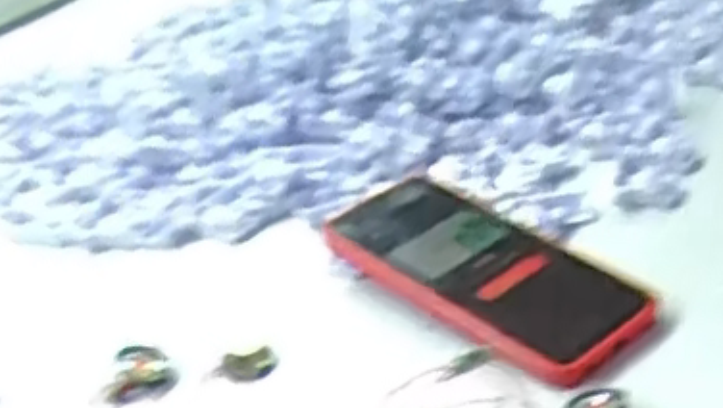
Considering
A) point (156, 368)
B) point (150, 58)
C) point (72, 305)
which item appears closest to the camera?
point (156, 368)

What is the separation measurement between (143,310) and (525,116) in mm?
263

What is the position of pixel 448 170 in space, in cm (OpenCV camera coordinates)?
(5.0, -1.9, 63.5)

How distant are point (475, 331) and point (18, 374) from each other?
212 millimetres

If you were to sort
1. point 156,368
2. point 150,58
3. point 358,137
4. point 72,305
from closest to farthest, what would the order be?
point 156,368 < point 72,305 < point 358,137 < point 150,58

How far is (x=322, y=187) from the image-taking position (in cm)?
63.6

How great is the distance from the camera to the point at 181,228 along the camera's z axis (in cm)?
62.8

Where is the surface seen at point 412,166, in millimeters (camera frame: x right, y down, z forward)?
(30, -22, 643)

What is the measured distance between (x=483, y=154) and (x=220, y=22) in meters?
0.325

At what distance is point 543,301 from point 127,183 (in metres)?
0.291

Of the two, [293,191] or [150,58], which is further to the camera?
[150,58]

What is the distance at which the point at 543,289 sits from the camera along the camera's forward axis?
1.625 feet

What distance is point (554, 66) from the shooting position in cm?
70.3

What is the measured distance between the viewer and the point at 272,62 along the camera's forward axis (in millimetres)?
750

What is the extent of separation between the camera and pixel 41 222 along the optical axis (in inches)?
25.24

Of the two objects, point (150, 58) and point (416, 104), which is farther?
point (150, 58)

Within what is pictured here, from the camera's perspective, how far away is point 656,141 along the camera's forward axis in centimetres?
62.8

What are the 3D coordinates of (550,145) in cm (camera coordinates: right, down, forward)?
(10.9, -3.4, 63.3)

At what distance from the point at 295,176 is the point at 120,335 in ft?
0.490

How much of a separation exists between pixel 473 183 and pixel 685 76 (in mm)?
176

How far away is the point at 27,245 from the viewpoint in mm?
636

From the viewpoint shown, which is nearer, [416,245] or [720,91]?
[416,245]

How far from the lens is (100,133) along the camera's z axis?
721 mm
